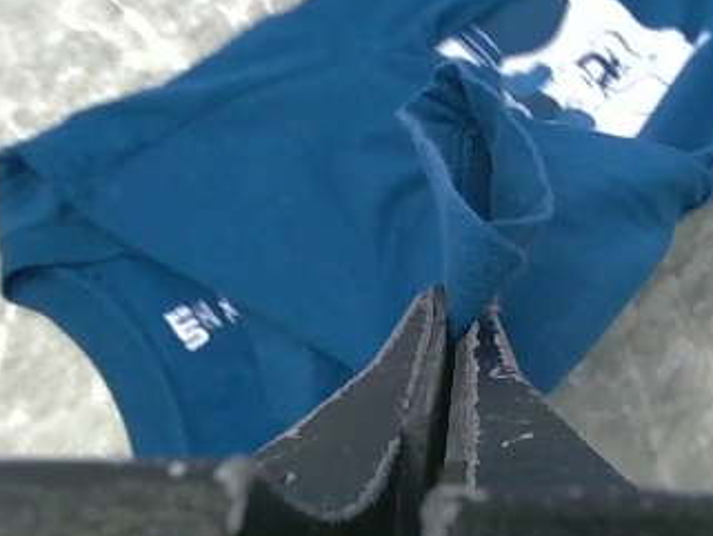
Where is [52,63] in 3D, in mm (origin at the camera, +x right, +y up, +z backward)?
(-172, 117, -521)

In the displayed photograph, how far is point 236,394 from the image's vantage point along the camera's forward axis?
41.2cm

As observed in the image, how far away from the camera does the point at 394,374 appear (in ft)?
0.35

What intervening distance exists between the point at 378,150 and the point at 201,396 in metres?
0.15

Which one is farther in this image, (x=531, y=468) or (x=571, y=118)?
(x=571, y=118)

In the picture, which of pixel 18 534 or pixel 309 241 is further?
pixel 309 241

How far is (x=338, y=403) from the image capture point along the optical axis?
99 mm

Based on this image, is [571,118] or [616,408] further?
[571,118]

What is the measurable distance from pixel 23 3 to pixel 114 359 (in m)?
0.25

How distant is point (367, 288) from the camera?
423 mm

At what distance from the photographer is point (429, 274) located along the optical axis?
1.379 feet

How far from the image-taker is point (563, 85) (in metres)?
0.47

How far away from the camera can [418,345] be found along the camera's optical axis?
4.67 inches

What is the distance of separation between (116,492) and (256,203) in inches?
16.55

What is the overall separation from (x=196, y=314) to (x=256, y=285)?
32 millimetres

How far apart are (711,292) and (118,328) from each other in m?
0.29

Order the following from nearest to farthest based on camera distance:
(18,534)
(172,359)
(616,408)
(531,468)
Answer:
(18,534) → (531,468) → (616,408) → (172,359)

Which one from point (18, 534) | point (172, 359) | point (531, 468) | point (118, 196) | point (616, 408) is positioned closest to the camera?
point (18, 534)

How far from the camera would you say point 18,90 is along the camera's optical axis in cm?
51.3

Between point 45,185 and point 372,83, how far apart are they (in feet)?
0.57

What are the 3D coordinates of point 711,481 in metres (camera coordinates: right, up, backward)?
(0.159, -0.096, -0.375)

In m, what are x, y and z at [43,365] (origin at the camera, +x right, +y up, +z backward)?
(-0.144, -0.045, -0.435)

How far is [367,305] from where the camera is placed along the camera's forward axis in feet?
1.38
